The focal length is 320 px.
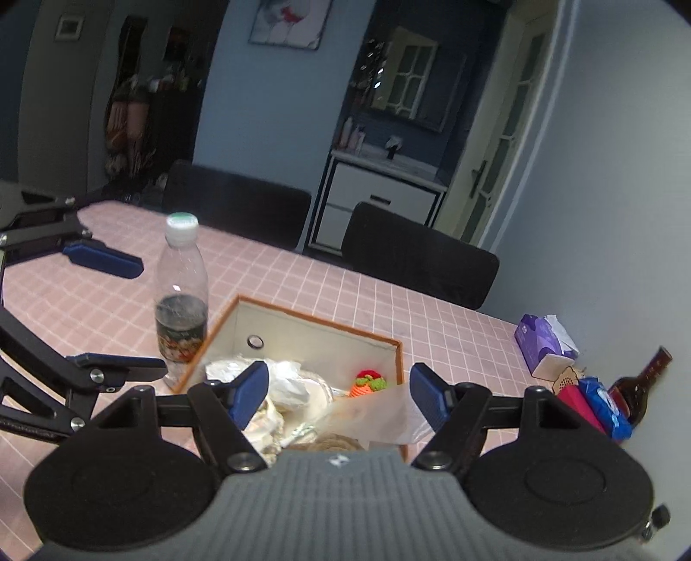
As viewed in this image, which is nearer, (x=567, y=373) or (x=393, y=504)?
(x=393, y=504)

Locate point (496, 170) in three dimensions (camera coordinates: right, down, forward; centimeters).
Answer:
(82.5, -63.9, 150.7)

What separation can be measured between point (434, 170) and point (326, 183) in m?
0.904

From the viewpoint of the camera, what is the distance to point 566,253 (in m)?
0.694

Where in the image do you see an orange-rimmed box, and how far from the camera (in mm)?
(320, 322), 392 mm

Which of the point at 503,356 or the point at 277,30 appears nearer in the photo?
the point at 503,356

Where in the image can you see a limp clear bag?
(380, 414)

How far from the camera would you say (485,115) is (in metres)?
1.573

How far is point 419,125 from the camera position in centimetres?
216.4

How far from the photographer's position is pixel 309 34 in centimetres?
144.7

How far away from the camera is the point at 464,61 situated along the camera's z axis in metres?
1.815

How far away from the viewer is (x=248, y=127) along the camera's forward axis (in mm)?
1797

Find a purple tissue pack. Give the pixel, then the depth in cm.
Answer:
(542, 341), 58.7 cm

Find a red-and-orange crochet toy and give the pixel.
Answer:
(367, 384)

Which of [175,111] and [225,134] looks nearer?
[225,134]

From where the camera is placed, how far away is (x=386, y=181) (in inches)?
76.92

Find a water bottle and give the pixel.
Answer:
(182, 294)

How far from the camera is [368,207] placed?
32.01 inches

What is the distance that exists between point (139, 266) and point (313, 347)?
0.263m

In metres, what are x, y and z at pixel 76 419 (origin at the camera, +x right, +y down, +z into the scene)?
(-0.109, 0.053, 0.091)

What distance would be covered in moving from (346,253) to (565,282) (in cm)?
58.1

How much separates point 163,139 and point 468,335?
10.581 feet
